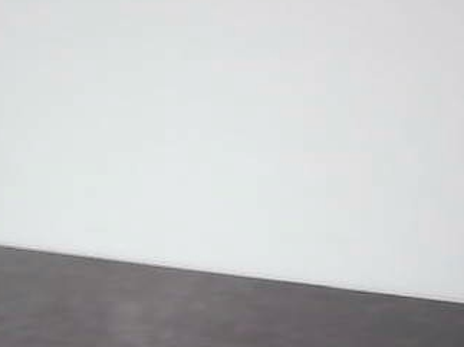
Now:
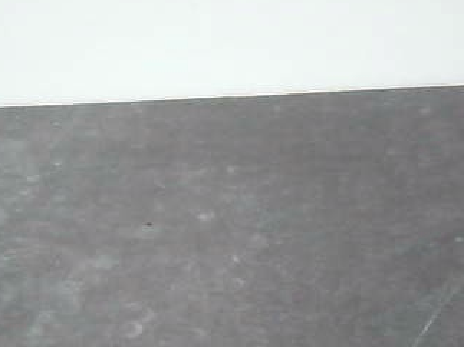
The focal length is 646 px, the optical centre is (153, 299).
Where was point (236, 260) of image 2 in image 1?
out of view
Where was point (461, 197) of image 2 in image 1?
out of view
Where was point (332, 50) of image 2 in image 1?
[433, 263]
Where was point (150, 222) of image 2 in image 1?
out of view
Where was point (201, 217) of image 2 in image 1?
out of view
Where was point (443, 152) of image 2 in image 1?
out of view
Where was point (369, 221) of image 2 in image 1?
out of view
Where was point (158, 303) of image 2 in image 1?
out of view
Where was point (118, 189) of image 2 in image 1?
out of view
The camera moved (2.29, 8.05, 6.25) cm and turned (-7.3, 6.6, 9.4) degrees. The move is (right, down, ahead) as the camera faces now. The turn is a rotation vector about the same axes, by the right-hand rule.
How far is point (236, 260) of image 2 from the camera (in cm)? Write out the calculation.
Same point in image 1: out of view, so can't triangulate
Depth by eye ≈ 40.8 cm
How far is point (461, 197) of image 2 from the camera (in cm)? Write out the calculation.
Same point in image 1: out of view, so can't triangulate
Depth by eye ≈ 45.5 cm
